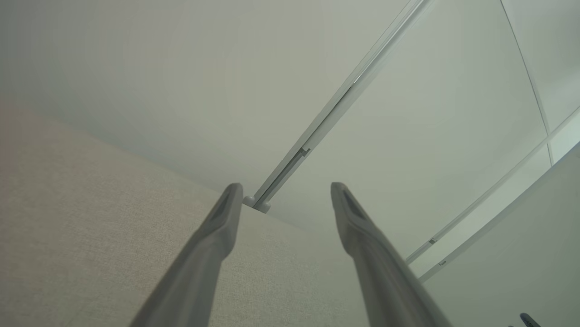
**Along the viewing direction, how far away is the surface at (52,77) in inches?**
19.0 inches

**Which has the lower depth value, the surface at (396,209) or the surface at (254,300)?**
the surface at (254,300)

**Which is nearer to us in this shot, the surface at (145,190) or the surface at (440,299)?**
the surface at (145,190)

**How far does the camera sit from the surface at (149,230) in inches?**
10.8 inches

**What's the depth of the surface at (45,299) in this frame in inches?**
6.4 inches

